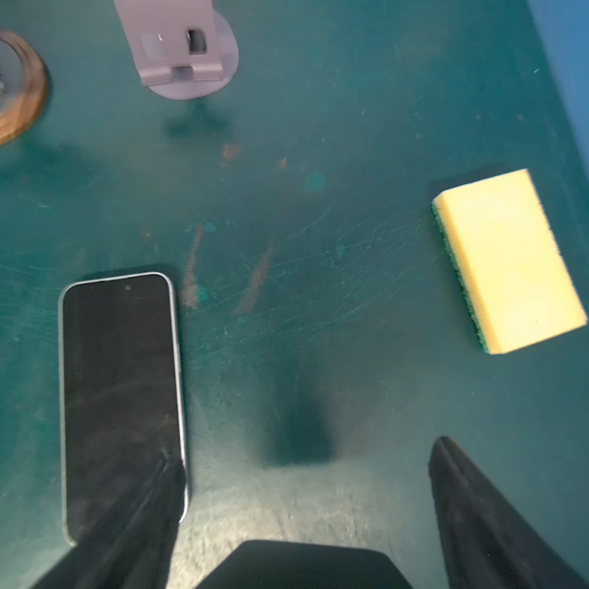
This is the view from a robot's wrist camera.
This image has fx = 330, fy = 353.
Q: Suppose the phone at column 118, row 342 gets packed so it sits right over the yellow sponge. In the photo, does the phone move right or left?
A: right
Q: If the phone is tapped gently on its left side as the camera sees it, so it shifts a bit, are the yellow sponge and the phone closer together or further apart afterwards?
A: closer together
